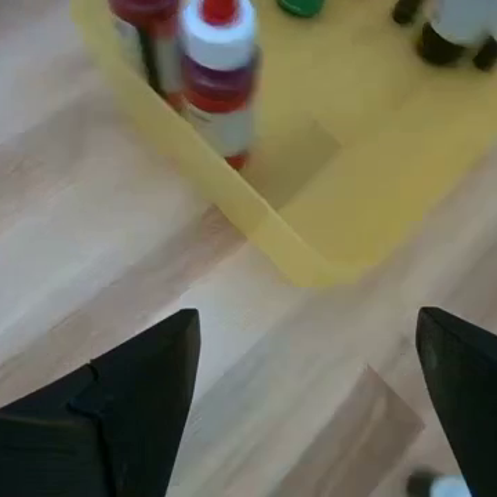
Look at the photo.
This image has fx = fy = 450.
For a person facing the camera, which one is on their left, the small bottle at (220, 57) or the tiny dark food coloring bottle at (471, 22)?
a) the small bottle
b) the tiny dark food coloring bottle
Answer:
b
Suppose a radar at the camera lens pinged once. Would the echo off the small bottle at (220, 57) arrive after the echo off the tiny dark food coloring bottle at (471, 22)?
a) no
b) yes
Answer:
a
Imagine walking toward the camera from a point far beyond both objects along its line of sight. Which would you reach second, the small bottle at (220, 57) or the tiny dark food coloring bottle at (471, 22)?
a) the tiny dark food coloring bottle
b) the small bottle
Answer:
b
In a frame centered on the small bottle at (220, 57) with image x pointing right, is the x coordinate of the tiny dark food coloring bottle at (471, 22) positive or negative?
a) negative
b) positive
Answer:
b
